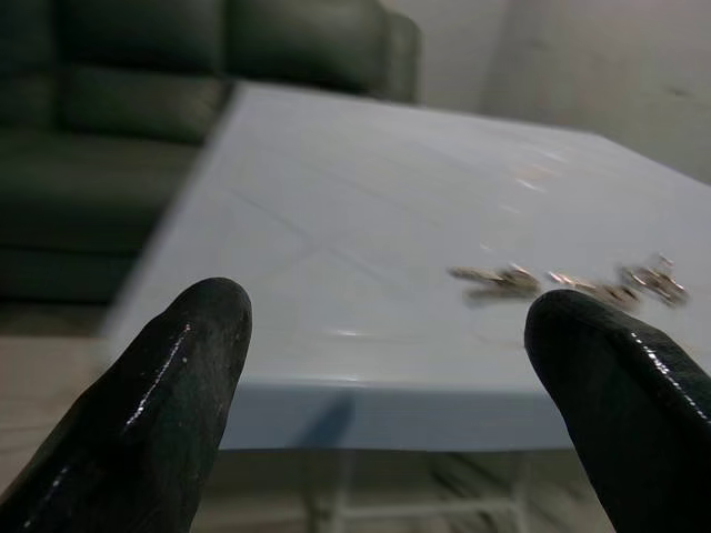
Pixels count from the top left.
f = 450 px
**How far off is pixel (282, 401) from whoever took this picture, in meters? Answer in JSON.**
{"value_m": 0.188}

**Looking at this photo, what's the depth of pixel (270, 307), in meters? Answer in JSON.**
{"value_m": 0.235}

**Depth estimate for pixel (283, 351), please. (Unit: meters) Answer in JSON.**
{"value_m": 0.207}

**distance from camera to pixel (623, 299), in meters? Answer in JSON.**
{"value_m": 0.310}

